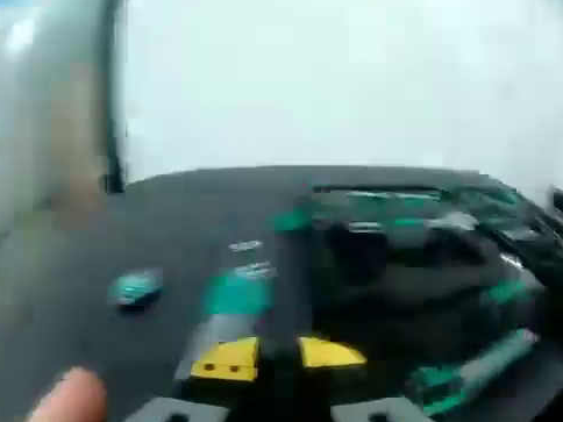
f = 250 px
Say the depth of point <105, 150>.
About 57.5 cm from the camera.
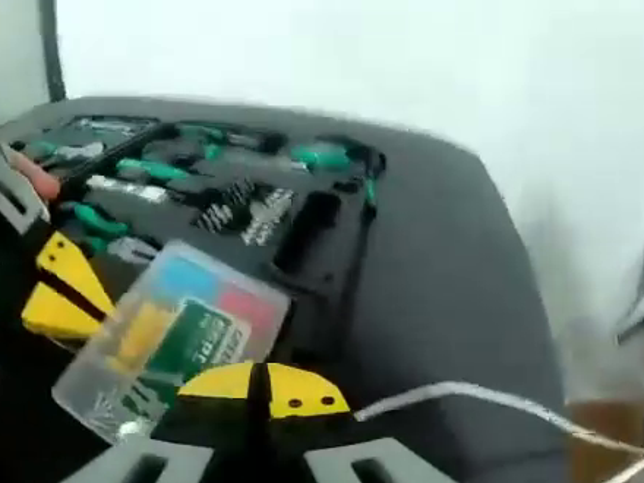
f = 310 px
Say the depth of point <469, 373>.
About 17.5 cm from the camera.
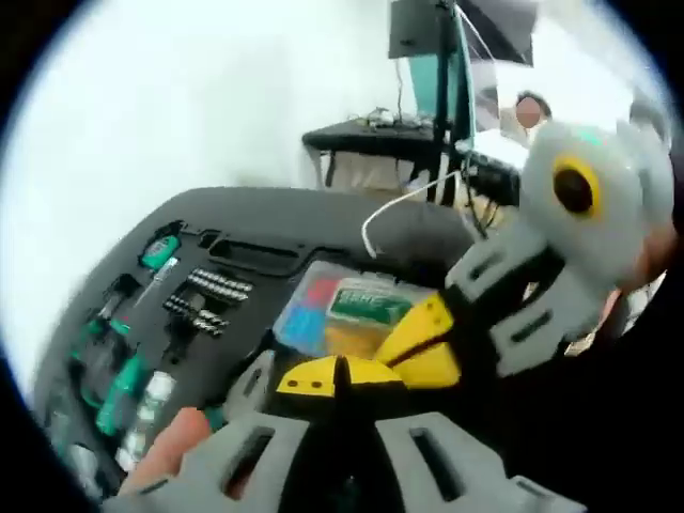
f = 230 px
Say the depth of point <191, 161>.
About 50.0 cm from the camera.
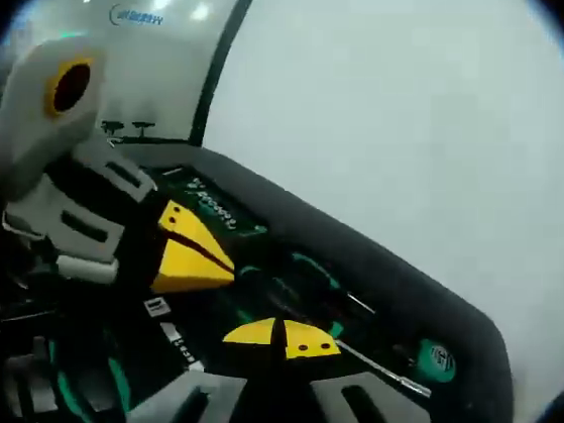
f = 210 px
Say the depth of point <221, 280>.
About 11.1 cm from the camera.
